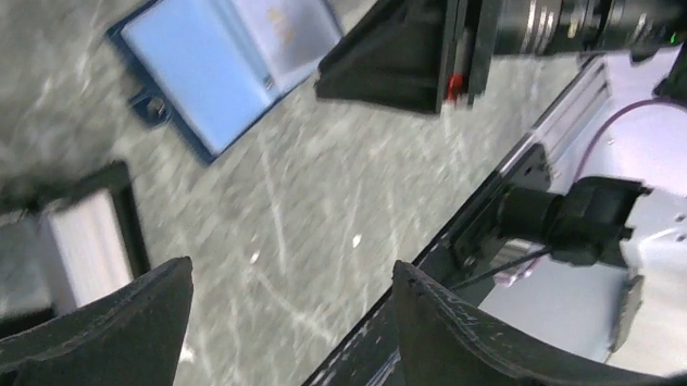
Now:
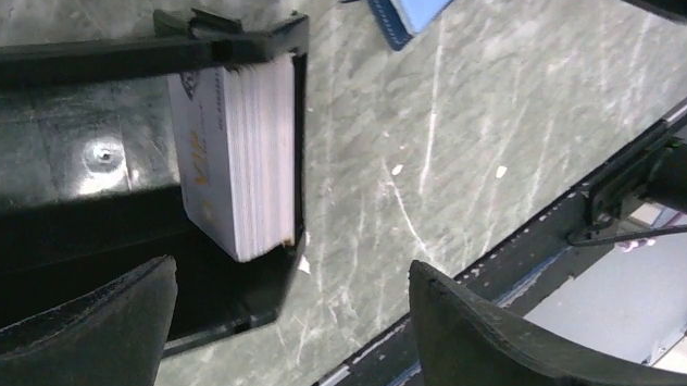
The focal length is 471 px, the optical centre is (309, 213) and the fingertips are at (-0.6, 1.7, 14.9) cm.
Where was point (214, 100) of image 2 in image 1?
[51, 238]
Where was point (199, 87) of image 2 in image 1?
[41, 230]
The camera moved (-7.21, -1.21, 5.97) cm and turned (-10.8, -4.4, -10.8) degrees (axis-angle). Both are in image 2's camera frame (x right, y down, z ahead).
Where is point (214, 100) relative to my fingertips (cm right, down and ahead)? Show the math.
Same point in image 1: (51, 238)
Lens distortion: small
With the camera's turn undone = (51, 238) rotated by (10.8, 4.4, 10.8) degrees = (100, 105)
Disparity in x = 100 - 214 = -114 px
Pixels from centre = 100 - 309 = -209 px
Depth = (focal length × move right - pixels from centre × move ahead) / disparity = (471 × (-7.21) - (-209) × 5.97) / (-114) = (-3395.91 - (-1247.73)) / (-114) = -2148.18 / (-114) = 18.8 cm
Right of the camera = (x - centre x) × depth / focal length = (214 - 309) × 18.8 / 471 = -3.8 cm
Down from the camera = (y - centre y) × depth / focal length = (100 - 213) × 18.8 / 471 = -4.5 cm
From the fingertips = (right, down, depth) - fingertips = (-3.8, -4.5, 18.8) - (-0.6, 1.7, 14.9) = (-3.2, -6.2, 3.9) cm
Between the fingers? no
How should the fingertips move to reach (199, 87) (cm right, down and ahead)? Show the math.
Same point in image 1: (41, 230)
Lens distortion: small
With the camera's turn undone = (41, 230) rotated by (10.8, 4.4, 10.8) degrees = (92, 96)
Disparity in x = 92 - 199 = -107 px
Pixels from centre = 92 - 309 = -217 px
Depth = (focal length × move right - pixels from centre × move ahead) / disparity = (471 × (-7.21) - (-217) × 5.97) / (-107) = (-3395.91 - (-1295.49)) / (-107) = -2100.42 / (-107) = 19.6 cm
Right of the camera = (x - centre x) × depth / focal length = (199 - 309) × 19.6 / 471 = -4.6 cm
Down from the camera = (y - centre y) × depth / focal length = (87 - 213) × 19.6 / 471 = -5.2 cm
From the fingertips = (right, down, depth) - fingertips = (-4.6, -5.2, 19.6) - (-0.6, 1.7, 14.9) = (-4.0, -6.9, 4.7) cm
Between the fingers? no
